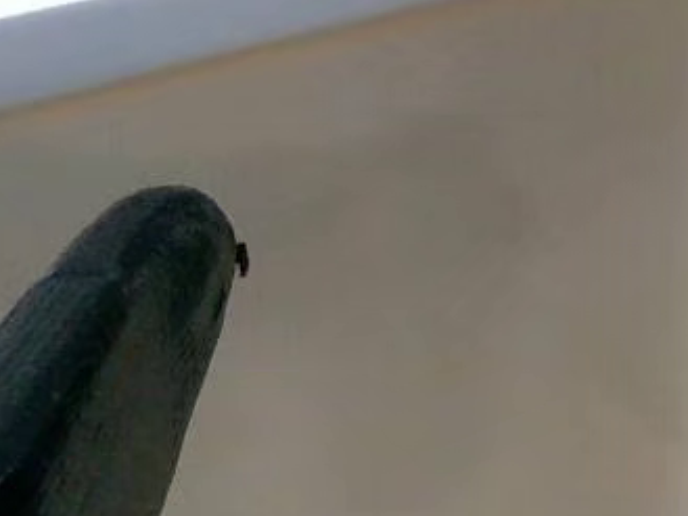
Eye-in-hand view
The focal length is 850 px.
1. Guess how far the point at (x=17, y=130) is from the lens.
Approximately 0.331 metres.
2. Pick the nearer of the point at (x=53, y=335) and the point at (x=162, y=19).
The point at (x=53, y=335) is closer to the camera.
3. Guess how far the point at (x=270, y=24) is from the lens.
0.334 metres.
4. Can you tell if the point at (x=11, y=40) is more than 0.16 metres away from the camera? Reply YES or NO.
YES
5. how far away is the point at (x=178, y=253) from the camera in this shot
I'd say 0.087 metres.
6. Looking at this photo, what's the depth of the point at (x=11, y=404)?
Close to 0.065 metres.
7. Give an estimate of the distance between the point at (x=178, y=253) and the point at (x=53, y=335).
About 0.020 metres apart.
